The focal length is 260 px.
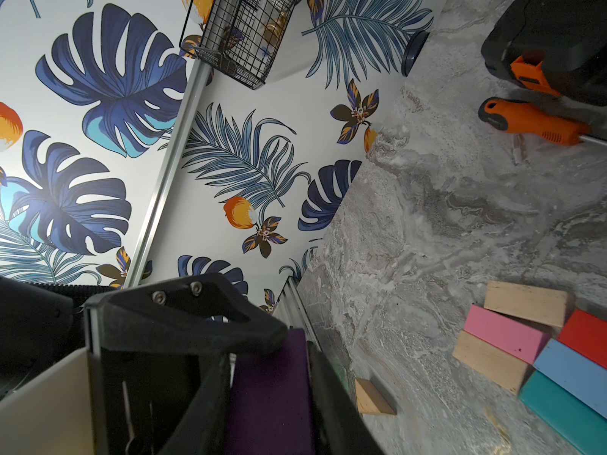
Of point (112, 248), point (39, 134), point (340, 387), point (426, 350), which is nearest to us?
point (340, 387)

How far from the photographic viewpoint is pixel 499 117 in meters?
0.33

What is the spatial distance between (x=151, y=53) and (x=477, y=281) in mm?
628

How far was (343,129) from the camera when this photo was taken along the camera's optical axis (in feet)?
2.04

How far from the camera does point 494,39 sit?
0.31 meters

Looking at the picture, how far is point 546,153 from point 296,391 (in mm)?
367

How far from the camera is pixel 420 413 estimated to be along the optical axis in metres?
0.33

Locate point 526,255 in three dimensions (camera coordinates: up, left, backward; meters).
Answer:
(-0.026, -0.226, -0.292)

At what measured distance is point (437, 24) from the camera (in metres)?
0.53

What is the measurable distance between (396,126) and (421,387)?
0.43 meters

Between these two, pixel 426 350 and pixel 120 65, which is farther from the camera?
pixel 120 65

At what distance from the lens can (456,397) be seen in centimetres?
30.3

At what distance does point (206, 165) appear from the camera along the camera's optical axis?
22.05 inches

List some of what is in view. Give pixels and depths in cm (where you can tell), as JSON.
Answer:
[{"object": "orange-handled screwdriver", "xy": [535, 123], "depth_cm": 30.1}, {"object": "purple wedge", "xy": [267, 397]}]

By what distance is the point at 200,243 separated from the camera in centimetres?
62.2

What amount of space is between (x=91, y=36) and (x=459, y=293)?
2.312 ft

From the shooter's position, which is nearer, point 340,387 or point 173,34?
point 340,387

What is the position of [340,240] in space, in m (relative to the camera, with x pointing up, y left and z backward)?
(-0.025, -0.076, -0.579)
